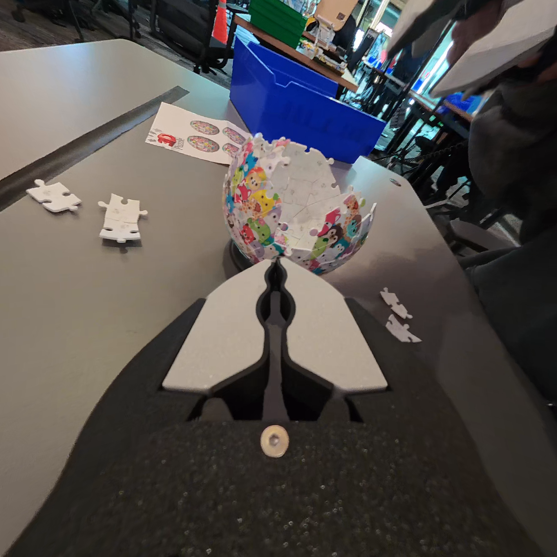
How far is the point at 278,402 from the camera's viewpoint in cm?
16.6

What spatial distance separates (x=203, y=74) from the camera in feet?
8.700

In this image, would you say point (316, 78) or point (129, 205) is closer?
point (129, 205)

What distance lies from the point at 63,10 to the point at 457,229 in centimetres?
344.9

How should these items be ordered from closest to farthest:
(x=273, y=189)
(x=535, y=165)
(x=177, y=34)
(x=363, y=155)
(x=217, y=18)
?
(x=273, y=189) → (x=535, y=165) → (x=363, y=155) → (x=177, y=34) → (x=217, y=18)

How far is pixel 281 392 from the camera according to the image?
0.171 meters

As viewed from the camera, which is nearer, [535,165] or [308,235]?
[308,235]

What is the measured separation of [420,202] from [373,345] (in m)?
0.638

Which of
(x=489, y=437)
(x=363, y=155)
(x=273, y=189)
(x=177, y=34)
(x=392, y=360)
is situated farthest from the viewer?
(x=177, y=34)

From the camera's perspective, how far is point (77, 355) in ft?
0.457

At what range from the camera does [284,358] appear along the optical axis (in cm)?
7.2

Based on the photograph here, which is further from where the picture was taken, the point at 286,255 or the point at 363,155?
the point at 363,155

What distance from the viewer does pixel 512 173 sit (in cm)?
30.0

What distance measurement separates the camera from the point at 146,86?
397 mm

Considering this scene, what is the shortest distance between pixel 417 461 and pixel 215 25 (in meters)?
4.673

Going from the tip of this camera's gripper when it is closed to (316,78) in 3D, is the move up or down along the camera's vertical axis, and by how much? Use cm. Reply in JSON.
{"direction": "up", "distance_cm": 47.3}

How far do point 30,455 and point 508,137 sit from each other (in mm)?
483

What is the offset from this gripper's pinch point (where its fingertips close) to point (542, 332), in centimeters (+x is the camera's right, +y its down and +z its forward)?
(32.3, 7.6, 14.1)

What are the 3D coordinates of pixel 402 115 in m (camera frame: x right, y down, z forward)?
(1.847, -2.425, 3.473)

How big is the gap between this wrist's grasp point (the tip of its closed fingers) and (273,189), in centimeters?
4.6

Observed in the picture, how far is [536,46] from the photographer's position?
4.90 inches

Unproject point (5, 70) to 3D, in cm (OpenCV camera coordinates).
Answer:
(-32.4, -24.7, 27.7)

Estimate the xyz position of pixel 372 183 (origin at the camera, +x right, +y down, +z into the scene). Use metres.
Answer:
(0.215, -0.219, 0.537)

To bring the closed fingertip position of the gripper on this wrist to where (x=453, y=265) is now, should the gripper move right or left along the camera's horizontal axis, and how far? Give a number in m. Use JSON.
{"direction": "right", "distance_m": 0.320}

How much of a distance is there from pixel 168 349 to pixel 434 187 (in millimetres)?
3733

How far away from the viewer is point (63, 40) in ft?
6.108

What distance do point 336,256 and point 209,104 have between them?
0.464 m
